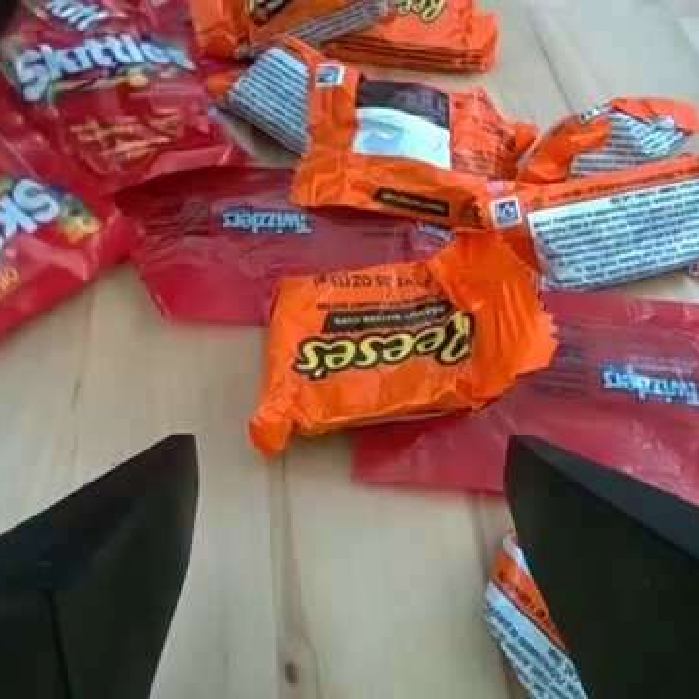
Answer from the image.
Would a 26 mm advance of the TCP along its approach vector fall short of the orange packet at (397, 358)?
yes

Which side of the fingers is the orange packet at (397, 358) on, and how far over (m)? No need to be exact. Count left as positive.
-0.01

